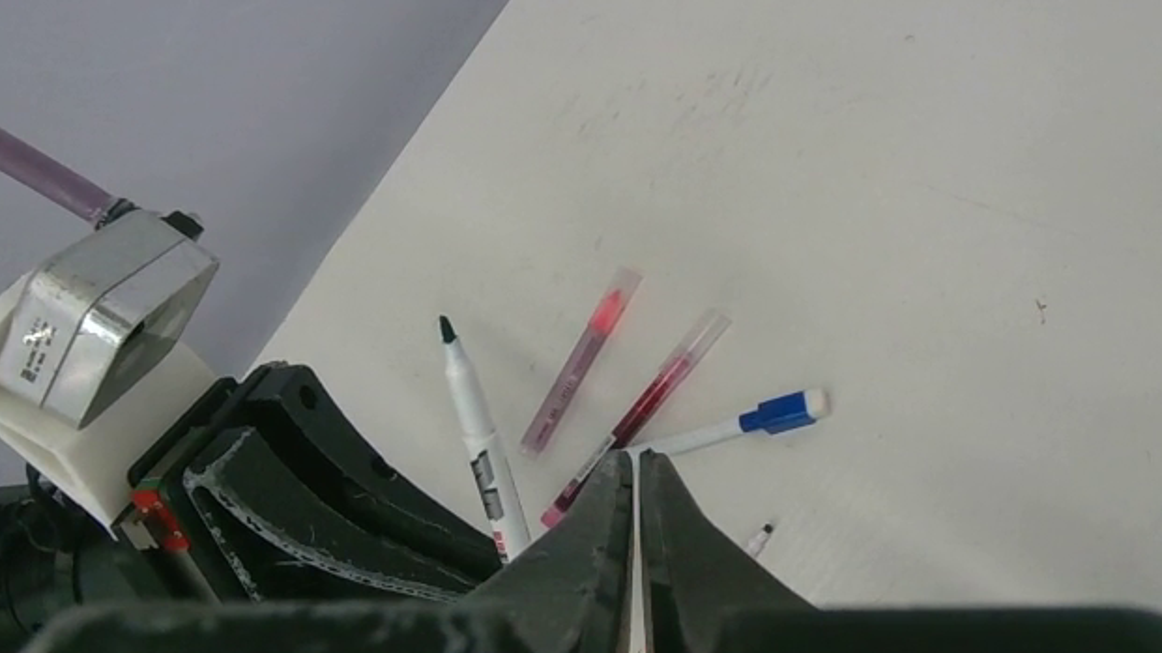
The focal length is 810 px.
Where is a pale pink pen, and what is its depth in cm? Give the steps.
Position in the image: (624, 283)
Endpoints: (526, 454), (632, 271)
Size in pixels = √((632 − 526)² + (454 − 271)²) = 211 px
Physical size ≈ 11.9 cm
Depth = focal length × physical size ÷ size in pixels = 810 × 11.9 ÷ 211 = 45.7 cm
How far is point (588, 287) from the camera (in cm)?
47.3
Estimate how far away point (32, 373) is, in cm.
18.4
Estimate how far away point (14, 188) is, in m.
0.550
